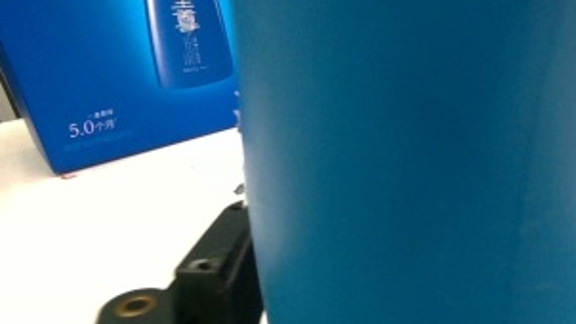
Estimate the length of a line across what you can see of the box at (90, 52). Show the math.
True span ≈ 15.8 cm
Endpoints: (6, 76), (220, 17)
Span in the image = √((220 - 6)² + (76 - 17)²) = 222 px
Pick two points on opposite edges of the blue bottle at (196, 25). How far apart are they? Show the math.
True span ≈ 5.7 cm
Endpoints: (152, 32), (221, 22)
Span in the image = √((221 - 152)² + (32 - 22)²) = 70 px
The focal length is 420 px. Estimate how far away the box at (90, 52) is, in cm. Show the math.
Depth = focal length × true span / span in the image = 420 × 15.8 / 222 = 29.9 cm
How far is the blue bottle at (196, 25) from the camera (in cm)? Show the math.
Depth = focal length × true span / span in the image = 420 × 5.7 / 70 = 34.2 cm
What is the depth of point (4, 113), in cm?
138.4
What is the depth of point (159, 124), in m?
0.346
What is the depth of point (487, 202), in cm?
4.5
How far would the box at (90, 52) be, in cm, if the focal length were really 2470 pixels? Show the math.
Depth = focal length × true span / span in the image = 2470 × 15.8 / 222 = 175.8 cm
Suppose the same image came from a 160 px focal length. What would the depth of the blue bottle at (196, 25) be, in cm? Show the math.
Depth = focal length × true span / span in the image = 160 × 5.7 / 70 = 13.0 cm
